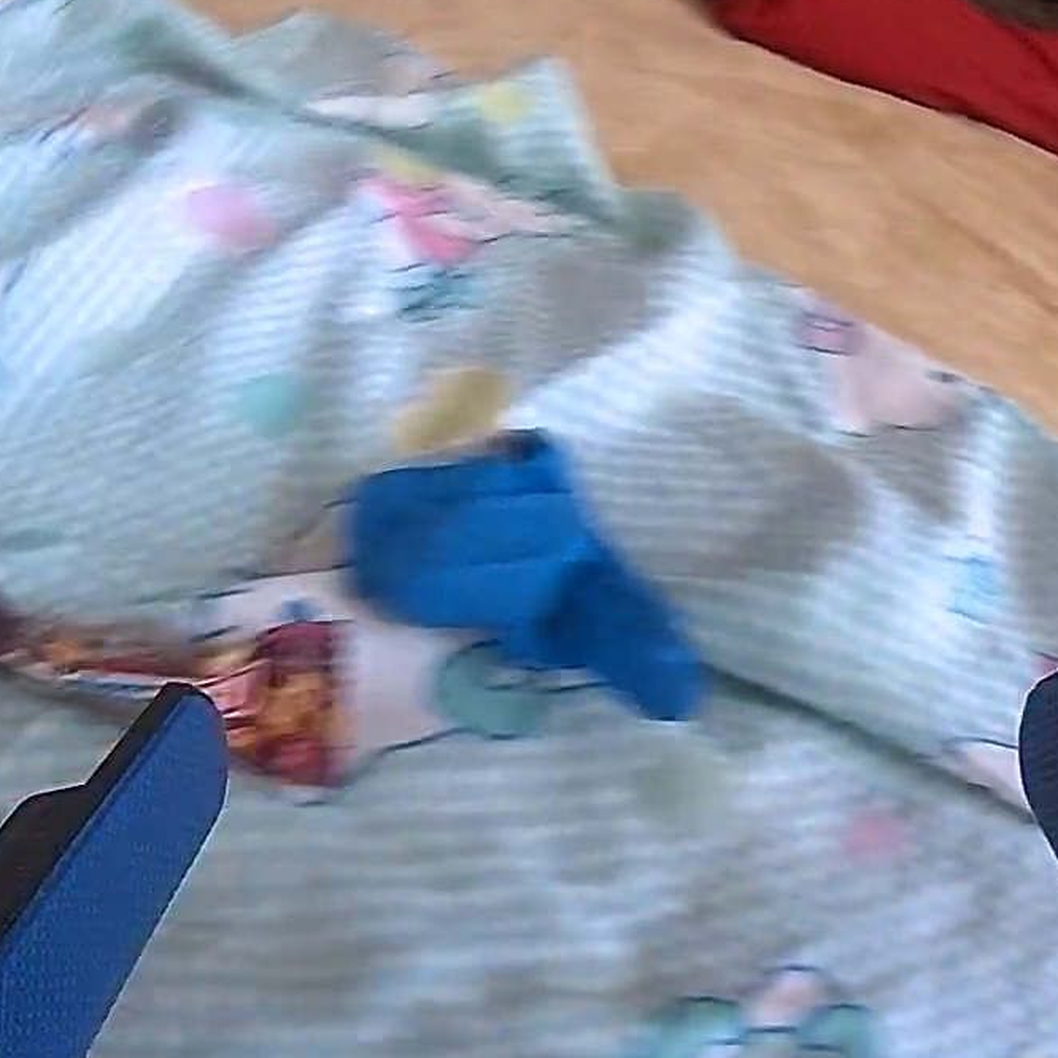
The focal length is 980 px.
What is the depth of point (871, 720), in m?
0.211
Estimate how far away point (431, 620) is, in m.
0.189
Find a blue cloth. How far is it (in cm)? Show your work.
Position in the image: (517, 564)
Edge pixels: (356, 487), (665, 599)
Span in the image = sqrt((665 - 356)^2 + (599 - 487)^2) = 329 px
Physical span ≈ 7.2 cm
Depth = focal length * physical span / span in the image = 980 * 7.2 / 329 = 21.4 cm
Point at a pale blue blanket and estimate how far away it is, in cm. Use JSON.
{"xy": [451, 1007], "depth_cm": 14.6}
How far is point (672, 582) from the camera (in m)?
0.228
